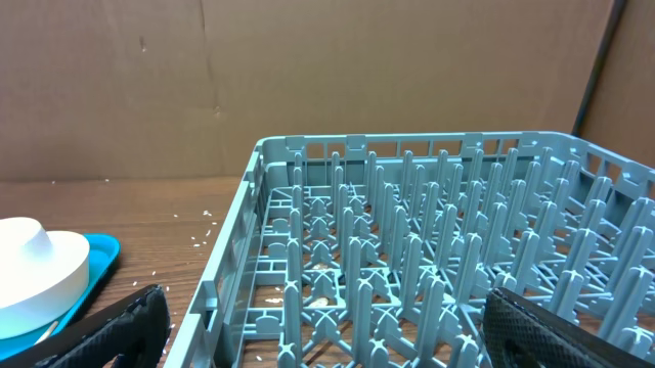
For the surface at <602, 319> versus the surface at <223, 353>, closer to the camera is the surface at <223, 353>.
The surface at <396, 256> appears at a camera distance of 36.2 centimetres.
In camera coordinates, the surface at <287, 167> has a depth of 51.9 centimetres.
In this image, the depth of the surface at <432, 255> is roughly 38.8 centimetres.
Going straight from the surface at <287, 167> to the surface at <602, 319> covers 41.3 centimetres.
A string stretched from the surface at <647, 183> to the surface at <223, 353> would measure 48.1 centimetres.
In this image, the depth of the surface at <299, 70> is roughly 55.5 centimetres.
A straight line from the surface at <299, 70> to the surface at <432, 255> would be 36.2 centimetres long.
